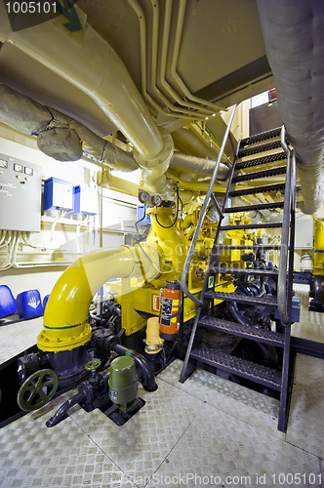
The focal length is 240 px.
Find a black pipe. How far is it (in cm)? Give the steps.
Pixel: (141, 365)
Endpoints: (119, 344), (156, 388)
Span in the image = √((156 − 119)² + (388 − 344)²) = 57 px
Physical span ≈ 37.3 cm
Distance = focal length × physical span ÷ span in the image = 240 × 37.3 ÷ 57 = 157.1 cm
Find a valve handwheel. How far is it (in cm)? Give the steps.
Pixel: (37, 389)
Endpoints: (20, 407), (55, 372)
Span in the image = √((55 − 20)² + (407 − 372)²) = 49 px
Physical span ≈ 29.0 cm
Distance = focal length × physical span ÷ span in the image = 240 × 29.0 ÷ 49 = 142.0 cm
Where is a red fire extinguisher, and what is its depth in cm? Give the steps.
Pixel: (170, 310)
Endpoints: (167, 340), (173, 281)
Span in the image = √((173 − 167)² + (340 − 281)²) = 59 px
Physical span ≈ 42.3 cm
Distance = focal length × physical span ÷ span in the image = 240 × 42.3 ÷ 59 = 172.1 cm
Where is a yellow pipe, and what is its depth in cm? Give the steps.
Pixel: (85, 288)
Endpoints: (37, 342), (153, 241)
Span in the image = √((153 − 37)² + (342 − 241)²) = 154 px
Physical span ≈ 106.1 cm
Distance = focal length × physical span ÷ span in the image = 240 × 106.1 ÷ 154 = 165.4 cm
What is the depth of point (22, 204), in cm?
302.3
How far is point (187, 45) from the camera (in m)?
1.365
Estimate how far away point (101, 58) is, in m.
1.188
